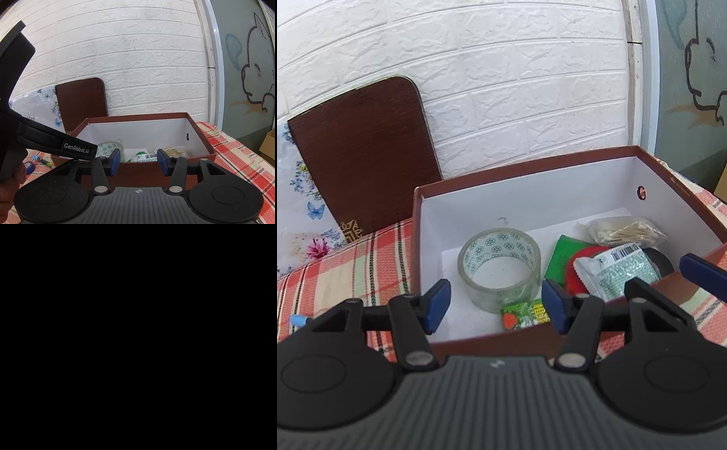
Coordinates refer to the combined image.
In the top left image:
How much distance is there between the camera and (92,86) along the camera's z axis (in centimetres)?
47.5

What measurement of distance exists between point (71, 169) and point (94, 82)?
46.2 centimetres

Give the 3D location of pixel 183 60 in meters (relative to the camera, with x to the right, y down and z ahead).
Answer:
(0.203, -0.275, 0.516)

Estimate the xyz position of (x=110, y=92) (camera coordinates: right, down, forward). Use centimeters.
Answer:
(-12.3, -11.6, 51.6)

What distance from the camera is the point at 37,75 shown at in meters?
0.430

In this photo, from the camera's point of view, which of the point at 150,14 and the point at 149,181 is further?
the point at 150,14

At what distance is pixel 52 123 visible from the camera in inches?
19.04

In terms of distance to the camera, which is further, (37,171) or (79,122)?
(79,122)

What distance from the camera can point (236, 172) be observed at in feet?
0.722

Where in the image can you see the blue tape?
(28, 167)

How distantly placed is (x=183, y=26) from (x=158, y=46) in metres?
0.189

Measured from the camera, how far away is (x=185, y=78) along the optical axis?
54.3cm

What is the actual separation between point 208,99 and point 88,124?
572 mm

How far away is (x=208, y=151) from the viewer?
0.194 m

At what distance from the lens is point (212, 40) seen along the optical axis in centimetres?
47.4

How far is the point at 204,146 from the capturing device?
0.210 metres

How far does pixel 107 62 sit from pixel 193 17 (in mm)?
496

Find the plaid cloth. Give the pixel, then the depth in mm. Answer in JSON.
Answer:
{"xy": [241, 155], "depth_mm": 267}
